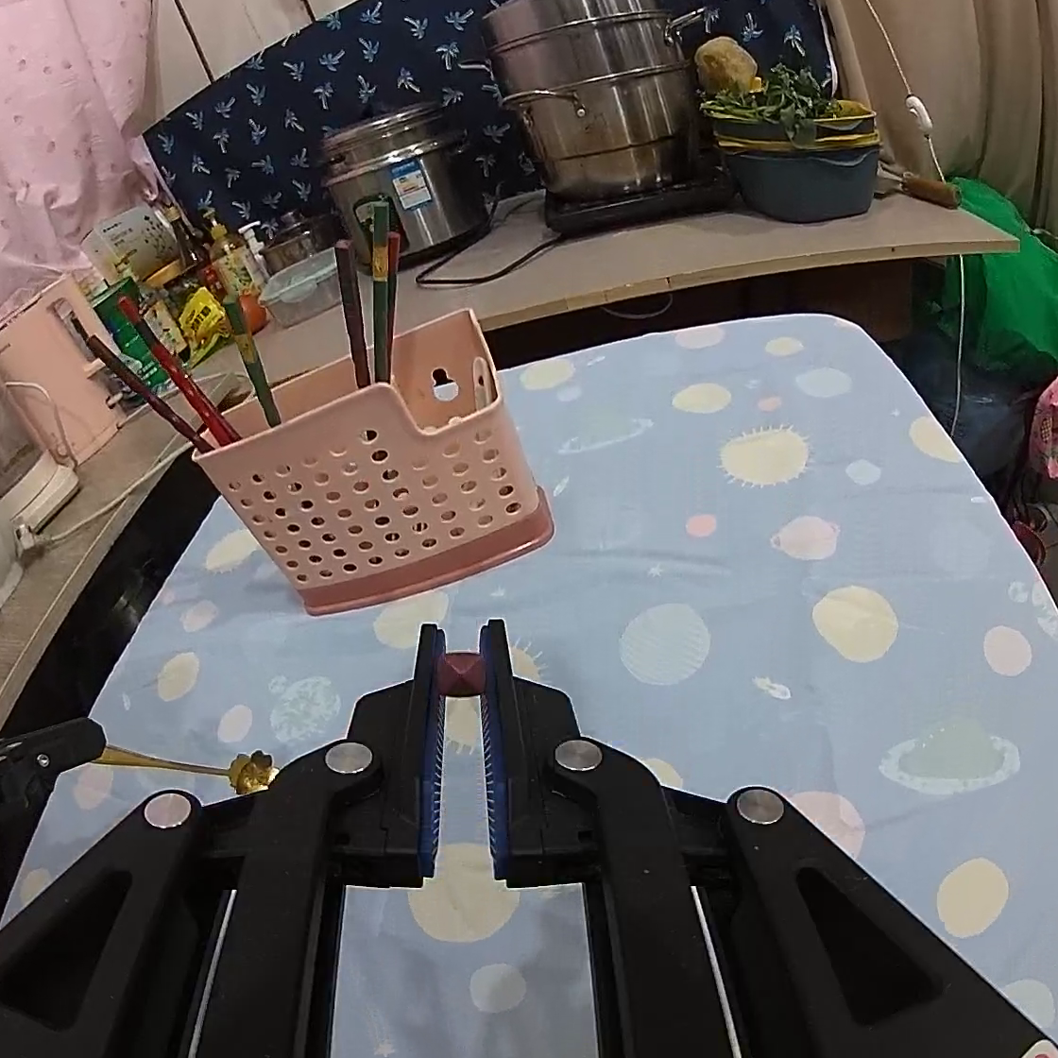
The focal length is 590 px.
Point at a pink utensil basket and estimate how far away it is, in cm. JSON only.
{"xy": [379, 492], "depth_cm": 34.3}
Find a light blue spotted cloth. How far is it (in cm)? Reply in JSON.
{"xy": [778, 587], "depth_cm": 28.0}
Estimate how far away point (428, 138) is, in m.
0.81
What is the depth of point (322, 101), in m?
0.97
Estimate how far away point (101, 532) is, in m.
0.51
